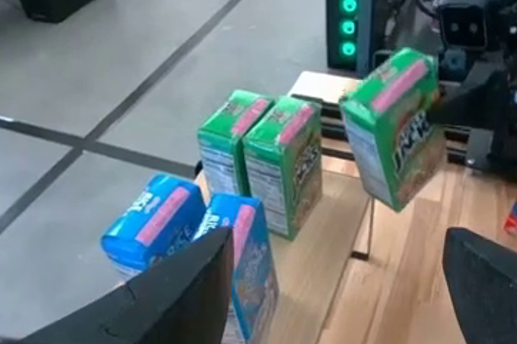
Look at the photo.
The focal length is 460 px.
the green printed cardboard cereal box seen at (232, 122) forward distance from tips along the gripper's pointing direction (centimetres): 30
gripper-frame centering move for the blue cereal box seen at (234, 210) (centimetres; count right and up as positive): (-6, -9)
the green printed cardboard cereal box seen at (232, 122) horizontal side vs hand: left
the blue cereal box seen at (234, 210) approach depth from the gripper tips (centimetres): 20
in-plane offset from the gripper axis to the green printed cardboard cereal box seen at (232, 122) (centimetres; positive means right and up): (-7, -5)
